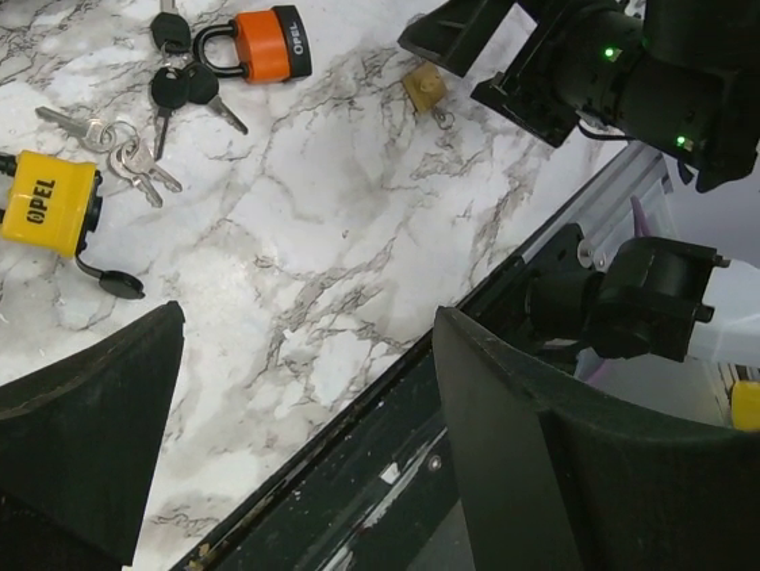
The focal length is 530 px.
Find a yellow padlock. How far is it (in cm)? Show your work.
Pixel: (52, 211)
Opposite edges: (36, 246), (79, 162)
Apparent span = sqrt((79 - 36)^2 + (246 - 162)^2) = 94 px
True span ≈ 4.5 cm
Depth = focal length * true span / apparent span = 530 * 4.5 / 94 = 25.4 cm
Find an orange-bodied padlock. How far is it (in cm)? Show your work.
Pixel: (271, 42)
Opposite edges: (199, 59), (306, 38)
Apparent span = sqrt((306 - 199)^2 + (59 - 38)^2) = 109 px
True span ≈ 7.0 cm
Depth = focal length * true span / apparent span = 530 * 7.0 / 109 = 34.0 cm
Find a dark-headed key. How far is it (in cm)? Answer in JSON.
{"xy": [169, 29], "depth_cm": 30.9}
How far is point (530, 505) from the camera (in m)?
0.079
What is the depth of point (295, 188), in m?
0.362
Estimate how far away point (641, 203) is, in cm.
62.3
